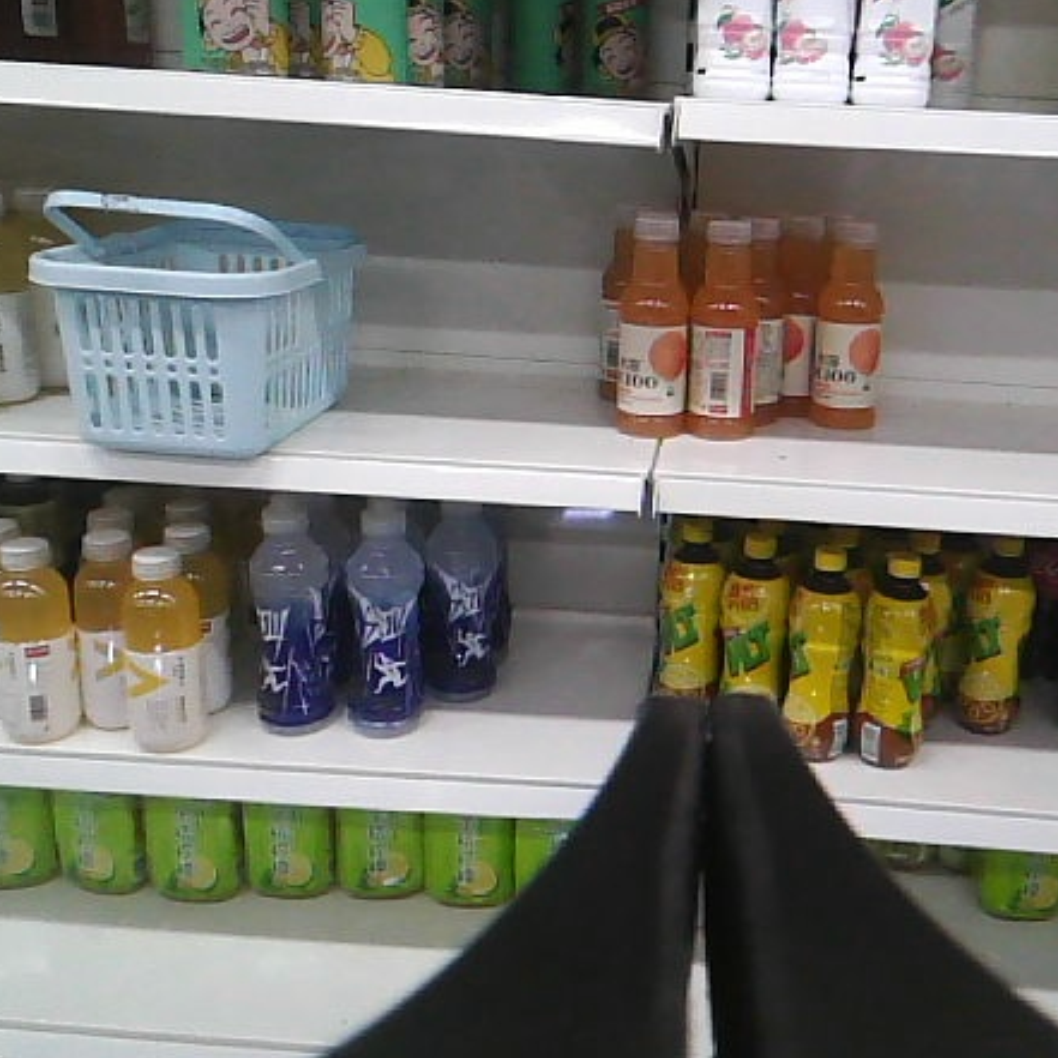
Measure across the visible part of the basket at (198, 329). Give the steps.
Real size ≈ 24.3 cm
Edge pixels: (56, 316), (345, 343)
Apparent size = sqrt((345 - 56)^2 + (343 - 316)^2) = 290 px
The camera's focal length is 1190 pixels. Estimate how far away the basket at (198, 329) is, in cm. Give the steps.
Distance from the camera = focal length * real size / apparent size = 1190 * 24.3 / 290 = 99.7 cm
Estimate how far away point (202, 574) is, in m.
1.103
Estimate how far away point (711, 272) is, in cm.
106.2
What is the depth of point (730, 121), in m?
0.885
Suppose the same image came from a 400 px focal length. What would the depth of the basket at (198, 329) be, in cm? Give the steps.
Distance from the camera = focal length * real size / apparent size = 400 * 24.3 / 290 = 33.5 cm
